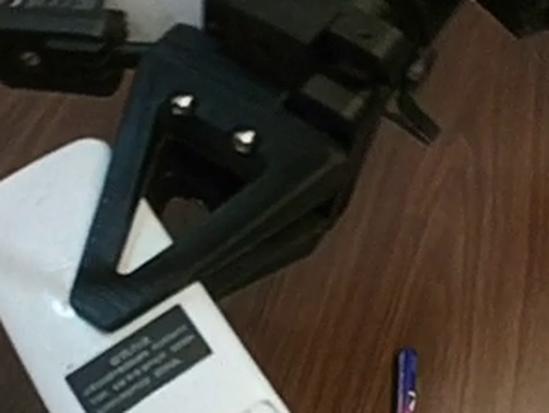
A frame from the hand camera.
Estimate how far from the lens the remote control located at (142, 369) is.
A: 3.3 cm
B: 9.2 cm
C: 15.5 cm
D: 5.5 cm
C: 15.5 cm
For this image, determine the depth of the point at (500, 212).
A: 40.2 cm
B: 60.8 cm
A: 40.2 cm
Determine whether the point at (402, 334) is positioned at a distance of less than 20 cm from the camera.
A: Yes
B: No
B: No
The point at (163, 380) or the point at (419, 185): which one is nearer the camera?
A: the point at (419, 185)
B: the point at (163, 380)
B: the point at (163, 380)
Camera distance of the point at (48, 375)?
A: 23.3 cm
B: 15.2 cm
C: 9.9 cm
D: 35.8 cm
B: 15.2 cm
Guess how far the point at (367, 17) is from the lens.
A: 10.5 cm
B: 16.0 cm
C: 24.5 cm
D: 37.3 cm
B: 16.0 cm
